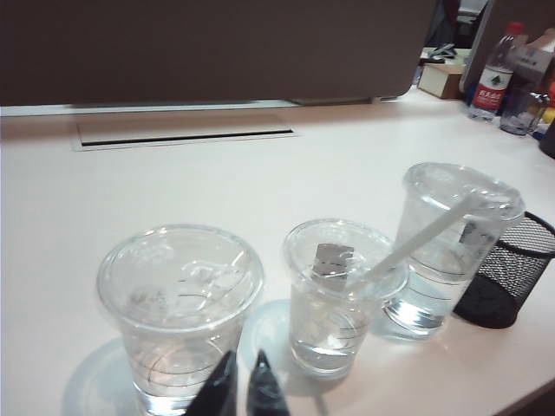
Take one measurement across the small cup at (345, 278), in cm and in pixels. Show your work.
Physical size ≈ 12.1 cm
Edges: (342, 220), (351, 365)
Size in the image = sqrt((351 - 342)^2 + (365 - 220)^2) = 145 px
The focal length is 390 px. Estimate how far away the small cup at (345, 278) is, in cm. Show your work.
Depth = focal length * physical size / size in the image = 390 * 12.1 / 145 = 32.5 cm
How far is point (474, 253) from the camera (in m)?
0.33
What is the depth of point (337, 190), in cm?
61.5
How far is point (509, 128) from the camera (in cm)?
99.3
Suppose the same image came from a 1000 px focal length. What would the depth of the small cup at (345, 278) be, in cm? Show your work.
Depth = focal length * physical size / size in the image = 1000 * 12.1 / 145 = 83.4 cm
